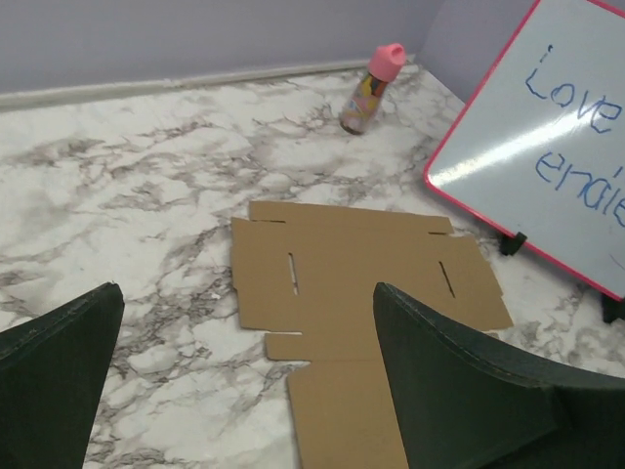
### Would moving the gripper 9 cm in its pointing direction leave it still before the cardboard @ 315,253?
Yes.

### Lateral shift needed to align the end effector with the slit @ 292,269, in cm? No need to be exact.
Right: 4 cm.

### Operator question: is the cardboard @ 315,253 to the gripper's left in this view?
No.

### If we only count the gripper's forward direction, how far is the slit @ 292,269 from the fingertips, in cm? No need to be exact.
19 cm.

